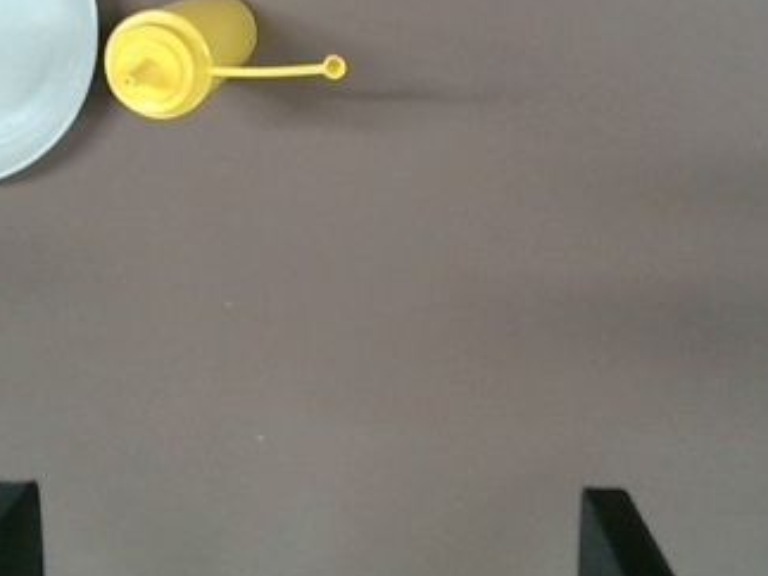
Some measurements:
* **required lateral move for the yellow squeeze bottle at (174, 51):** left
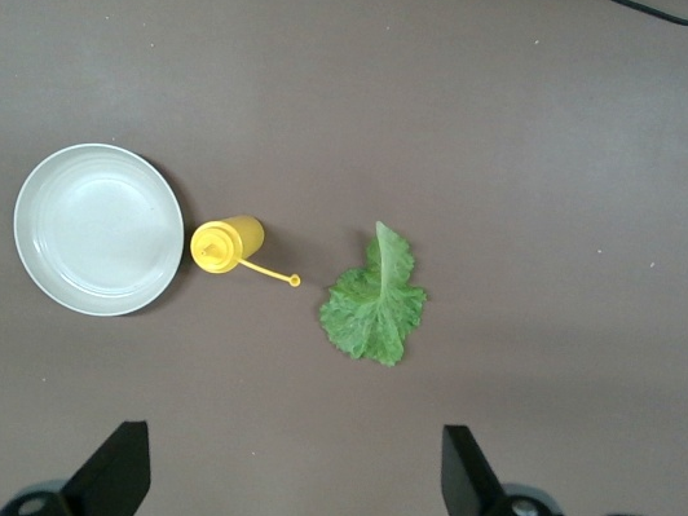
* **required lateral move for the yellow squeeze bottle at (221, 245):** left
